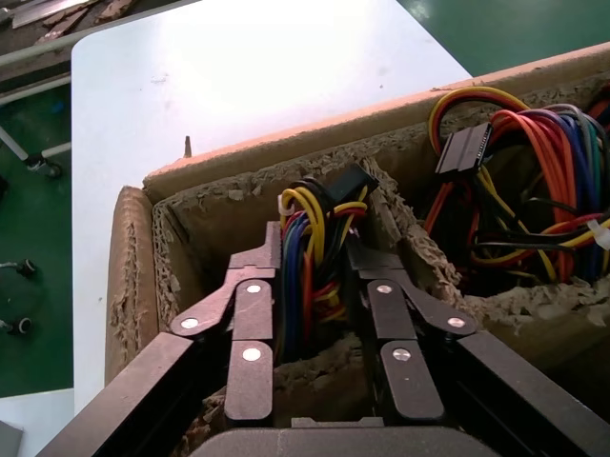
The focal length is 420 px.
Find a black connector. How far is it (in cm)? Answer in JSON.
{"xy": [466, 143], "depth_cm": 15.6}
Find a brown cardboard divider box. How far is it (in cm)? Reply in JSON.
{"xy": [192, 219], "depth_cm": 18.3}
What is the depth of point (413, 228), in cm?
16.1
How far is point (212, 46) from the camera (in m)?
0.717
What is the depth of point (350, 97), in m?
0.597
